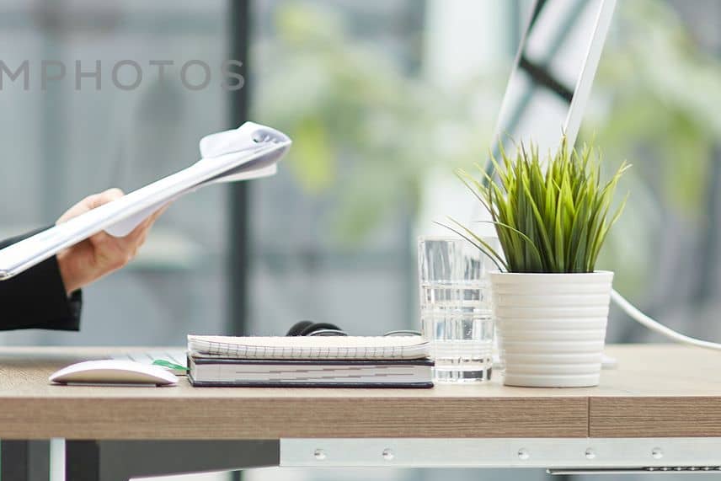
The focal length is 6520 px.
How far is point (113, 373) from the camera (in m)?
5.470
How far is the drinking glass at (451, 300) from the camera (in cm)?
558.6
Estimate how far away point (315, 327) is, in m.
5.759
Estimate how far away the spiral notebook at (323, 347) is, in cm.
548.6
